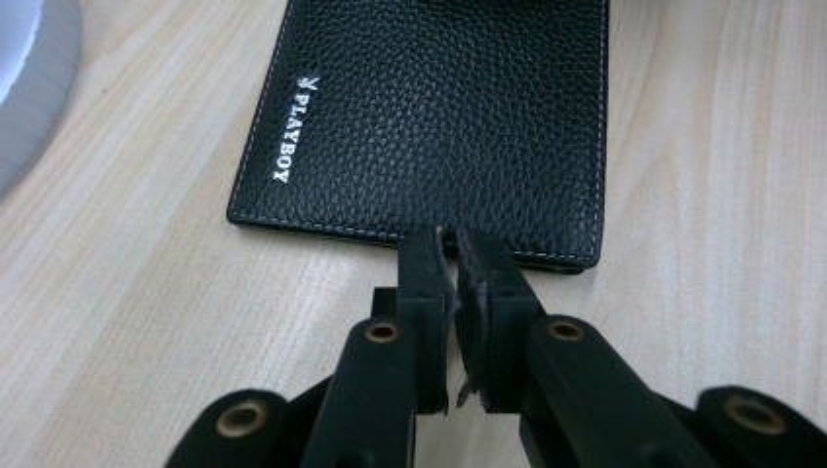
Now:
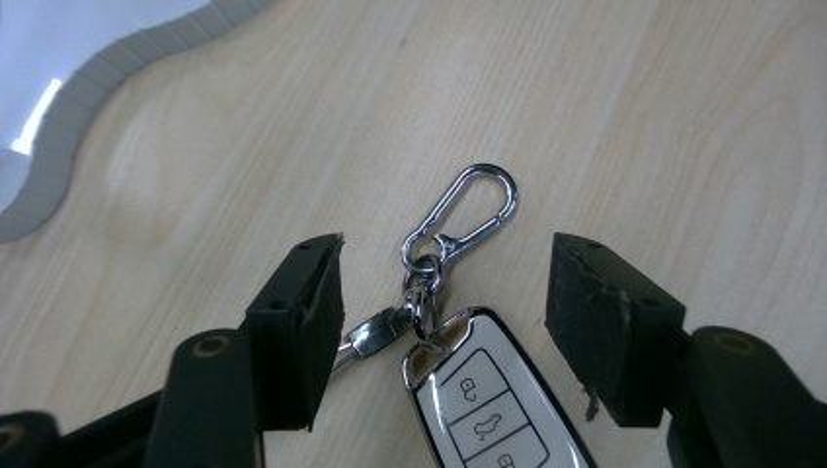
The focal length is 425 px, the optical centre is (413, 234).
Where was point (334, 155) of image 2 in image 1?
out of view
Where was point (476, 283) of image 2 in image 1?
out of view
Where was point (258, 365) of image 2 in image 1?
on the gripper
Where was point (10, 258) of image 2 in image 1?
out of view
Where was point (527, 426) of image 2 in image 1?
out of view
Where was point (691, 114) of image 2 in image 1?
[488, 442]
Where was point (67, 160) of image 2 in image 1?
out of view
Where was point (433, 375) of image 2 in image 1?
out of view
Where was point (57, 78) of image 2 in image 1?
out of view
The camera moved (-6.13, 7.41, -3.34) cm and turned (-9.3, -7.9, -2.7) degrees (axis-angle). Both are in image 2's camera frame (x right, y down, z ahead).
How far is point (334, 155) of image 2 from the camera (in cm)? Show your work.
In image 1: out of view, so can't triangulate
Depth ~ 15.5 cm
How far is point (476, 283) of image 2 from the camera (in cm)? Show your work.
In image 1: out of view, so can't triangulate
Depth ~ 13.9 cm
